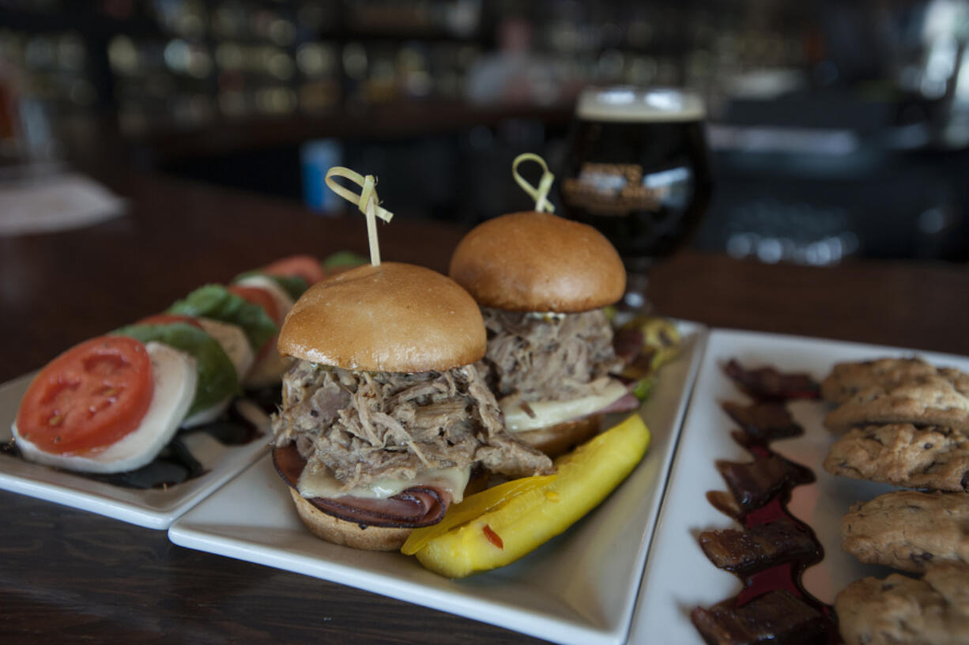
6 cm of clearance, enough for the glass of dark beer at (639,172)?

No.

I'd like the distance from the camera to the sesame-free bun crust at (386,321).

29.1 cm.

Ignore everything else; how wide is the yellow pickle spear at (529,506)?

2.5 cm.

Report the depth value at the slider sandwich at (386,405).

30.4 cm.

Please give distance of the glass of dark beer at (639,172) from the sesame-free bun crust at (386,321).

20.1 cm.

